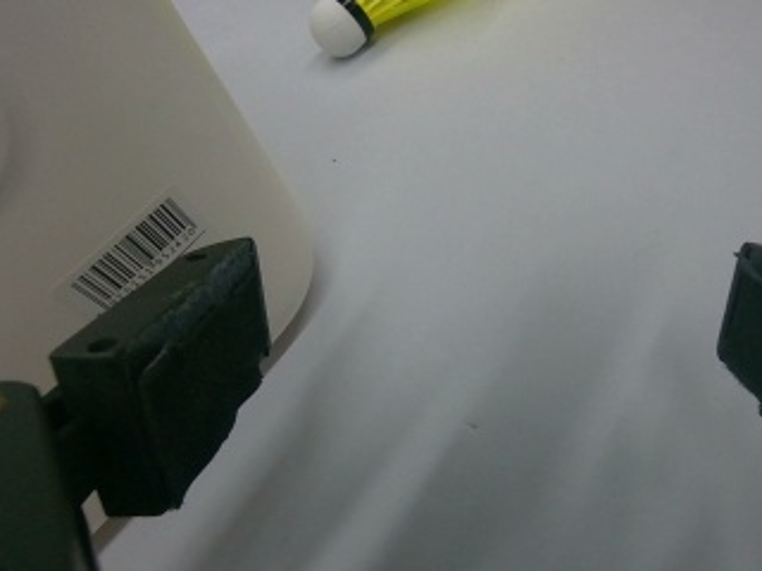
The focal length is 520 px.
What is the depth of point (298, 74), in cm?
25.7
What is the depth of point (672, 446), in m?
0.112
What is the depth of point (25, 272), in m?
0.088
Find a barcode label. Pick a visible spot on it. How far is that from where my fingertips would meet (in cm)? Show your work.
Where the fingertips would meet: at (503, 294), depth ≈ 11.2 cm
Barcode label: at (158, 239), depth ≈ 10.6 cm
Ahead = object depth - fingertip depth = 10.6 - 11.2 = -0.6 cm
Right of the fingertips ≈ -7.2 cm
Down from the fingertips ≈ -1.2 cm
Straight-line distance = √(ahead² + right² + down²) = √((-0.6)² + (-7.2)² + (-1.2)²) = 7.3 cm
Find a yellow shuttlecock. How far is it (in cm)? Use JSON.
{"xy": [346, 34], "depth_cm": 24.2}
